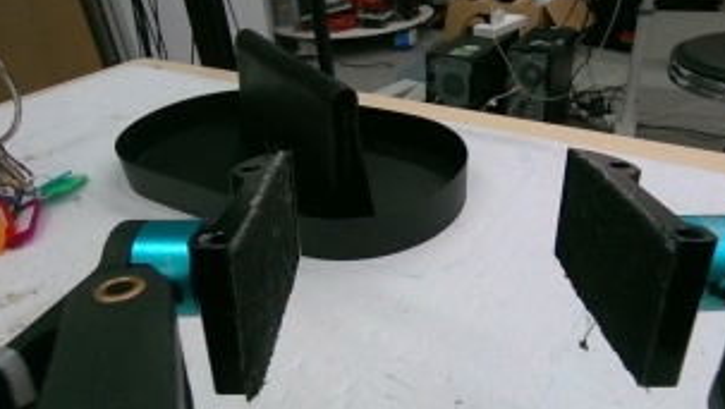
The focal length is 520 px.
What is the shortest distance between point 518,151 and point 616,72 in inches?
87.05

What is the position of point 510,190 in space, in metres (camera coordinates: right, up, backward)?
(0.104, 0.010, -0.361)

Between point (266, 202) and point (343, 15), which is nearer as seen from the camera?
point (266, 202)

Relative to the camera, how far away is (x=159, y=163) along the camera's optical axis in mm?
446

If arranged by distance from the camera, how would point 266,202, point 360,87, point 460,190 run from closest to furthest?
point 266,202, point 460,190, point 360,87

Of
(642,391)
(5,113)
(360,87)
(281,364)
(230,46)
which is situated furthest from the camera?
(360,87)

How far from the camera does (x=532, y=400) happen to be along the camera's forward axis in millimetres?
216

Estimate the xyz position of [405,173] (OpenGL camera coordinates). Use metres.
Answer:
(0.033, 0.023, -0.394)

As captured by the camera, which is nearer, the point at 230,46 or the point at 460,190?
the point at 460,190

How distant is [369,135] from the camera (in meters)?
0.438

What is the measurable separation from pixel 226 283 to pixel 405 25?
10.016 feet

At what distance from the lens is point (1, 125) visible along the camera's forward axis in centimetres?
57.6

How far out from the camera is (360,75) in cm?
265.7

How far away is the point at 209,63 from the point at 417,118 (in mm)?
1242

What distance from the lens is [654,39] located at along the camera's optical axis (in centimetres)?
159.8

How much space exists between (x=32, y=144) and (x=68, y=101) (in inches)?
4.97

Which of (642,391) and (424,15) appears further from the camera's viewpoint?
(424,15)

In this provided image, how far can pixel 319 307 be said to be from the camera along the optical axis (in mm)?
279

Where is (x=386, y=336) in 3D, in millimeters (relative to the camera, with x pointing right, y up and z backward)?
(12, -65, -256)

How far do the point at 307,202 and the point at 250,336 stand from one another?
0.870 feet

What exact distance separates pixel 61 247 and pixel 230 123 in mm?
200

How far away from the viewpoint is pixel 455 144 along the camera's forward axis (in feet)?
1.232

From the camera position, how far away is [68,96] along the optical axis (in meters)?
0.641
